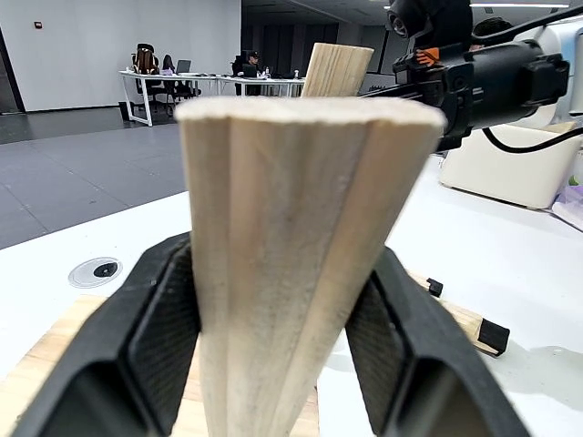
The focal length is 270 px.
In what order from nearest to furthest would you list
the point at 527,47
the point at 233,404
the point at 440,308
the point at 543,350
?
the point at 440,308 < the point at 233,404 < the point at 527,47 < the point at 543,350

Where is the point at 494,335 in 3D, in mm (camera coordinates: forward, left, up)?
(287, -213, -111)

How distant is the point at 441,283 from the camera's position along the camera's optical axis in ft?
1.201

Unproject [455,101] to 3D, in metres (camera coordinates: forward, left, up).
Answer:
(0.177, -0.106, 0.081)

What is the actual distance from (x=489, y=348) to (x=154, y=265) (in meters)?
0.331

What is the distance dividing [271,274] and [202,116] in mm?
34

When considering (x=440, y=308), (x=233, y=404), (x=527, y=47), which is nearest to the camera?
(x=440, y=308)

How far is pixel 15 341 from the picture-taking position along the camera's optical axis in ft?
0.793

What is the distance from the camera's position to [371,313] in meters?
0.062

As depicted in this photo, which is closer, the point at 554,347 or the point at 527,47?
the point at 527,47

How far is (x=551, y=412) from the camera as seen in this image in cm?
22.8

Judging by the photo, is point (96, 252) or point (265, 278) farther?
point (96, 252)

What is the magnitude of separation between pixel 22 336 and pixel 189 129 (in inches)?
12.59

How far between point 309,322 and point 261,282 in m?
0.018

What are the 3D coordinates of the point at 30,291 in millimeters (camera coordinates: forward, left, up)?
(296, 279, -69)

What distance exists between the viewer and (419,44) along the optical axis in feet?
0.607

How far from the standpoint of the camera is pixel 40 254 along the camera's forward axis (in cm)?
35.2

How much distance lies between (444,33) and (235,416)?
0.237 metres

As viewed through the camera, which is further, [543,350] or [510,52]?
[543,350]

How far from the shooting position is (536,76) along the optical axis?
16.9cm

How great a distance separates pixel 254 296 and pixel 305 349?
0.079 ft

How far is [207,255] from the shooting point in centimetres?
6.1

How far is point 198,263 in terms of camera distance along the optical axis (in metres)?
0.064
